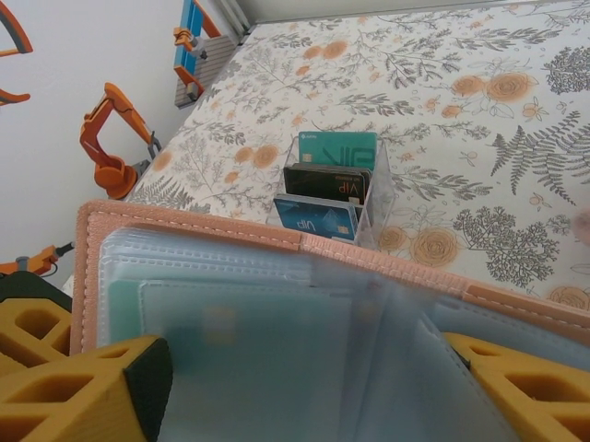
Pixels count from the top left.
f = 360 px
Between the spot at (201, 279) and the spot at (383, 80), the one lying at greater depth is the spot at (383, 80).
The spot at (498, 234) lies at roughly 307mm from the camera.
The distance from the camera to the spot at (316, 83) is 524mm.
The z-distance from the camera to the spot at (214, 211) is 489mm.
